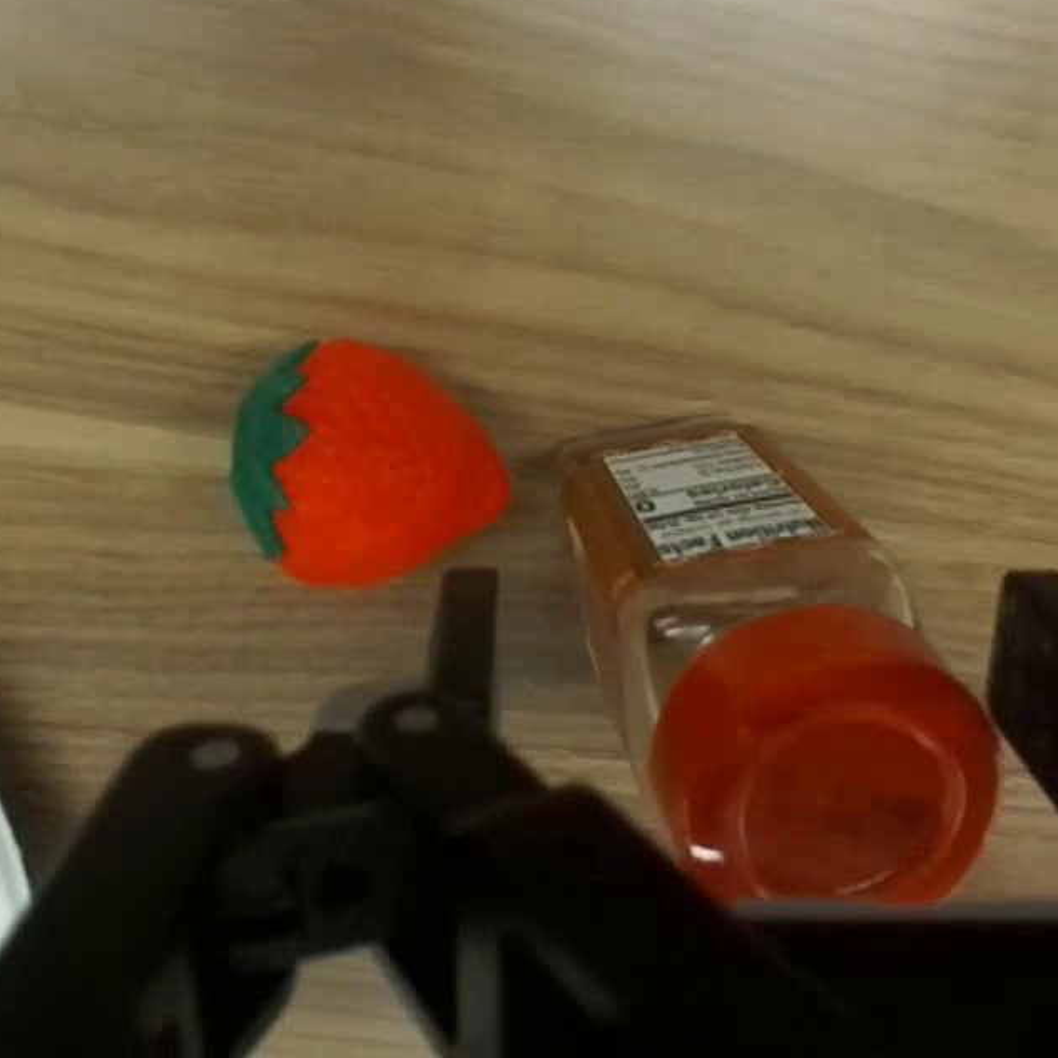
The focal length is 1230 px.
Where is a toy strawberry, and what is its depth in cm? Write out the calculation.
Location: (380, 477)
Edge pixels: (288, 352), (420, 567)
Apparent size = sqrt((420 - 288)^2 + (567 - 352)^2) = 252 px
Physical size ≈ 4.4 cm
Depth = focal length * physical size / apparent size = 1230 * 4.4 / 252 = 21.5 cm
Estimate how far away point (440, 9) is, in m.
0.222
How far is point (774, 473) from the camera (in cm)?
21.3
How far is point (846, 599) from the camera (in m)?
0.167
